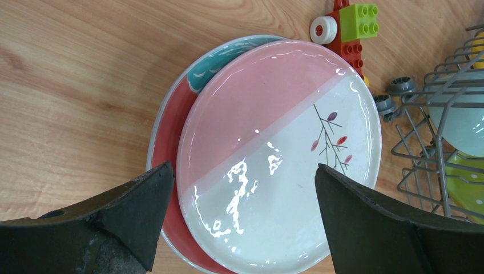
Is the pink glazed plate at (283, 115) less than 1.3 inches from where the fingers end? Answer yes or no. no
